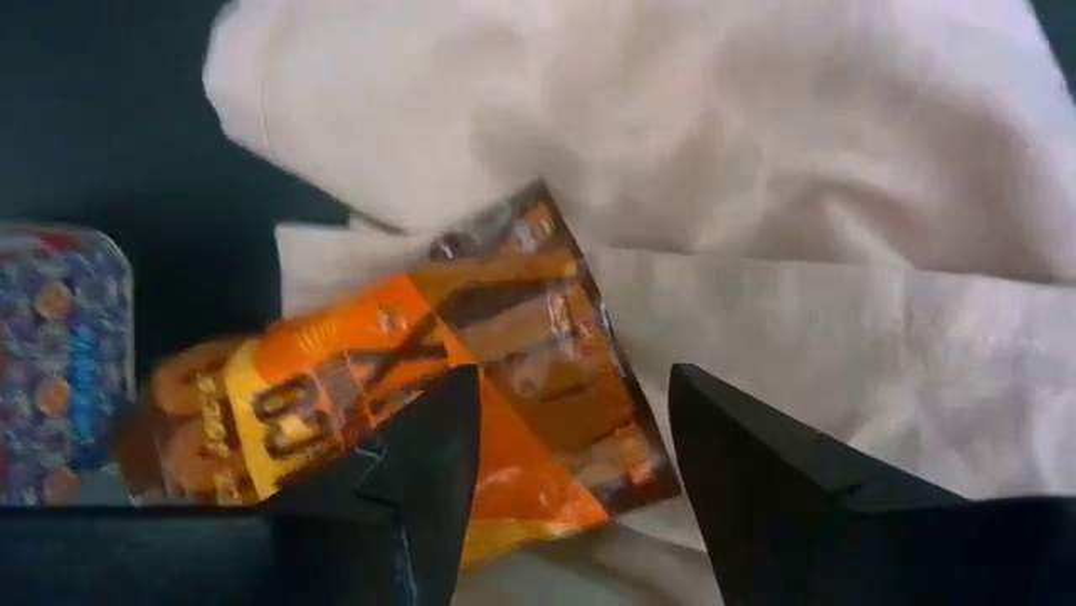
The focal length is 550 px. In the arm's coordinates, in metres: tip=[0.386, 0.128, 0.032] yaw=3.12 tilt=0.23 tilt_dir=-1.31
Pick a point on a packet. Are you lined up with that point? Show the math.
Packet: pixel (266, 401)
Where the gripper would land: (587, 386)
Error right in the image ≈ -0.075 m
Error up in the image ≈ -0.009 m
Image right, in the arm's axes = (cos(yaw), sin(yaw)) = (cos(3.12), sin(3.12)) = (-1.000, 0.022)
Image up, in the arm's axes = (-sin(yaw), cos(yaw)) = (-0.022, -1.000)
Move = error right × image right + error up × image up = -0.075 × (-1.000, 0.022) + (-0.009) × (-0.022, -1.000) = (0.075, 0.007) m
Target = tip + move = (0.386, 0.128) + (0.075, 0.007) = (0.461, 0.135) m
Length of the move = √(0.075² + 0.007²) = 0.075 m
Lined up (within 0.02 m)? 0.075 ≥ 0.02, so no
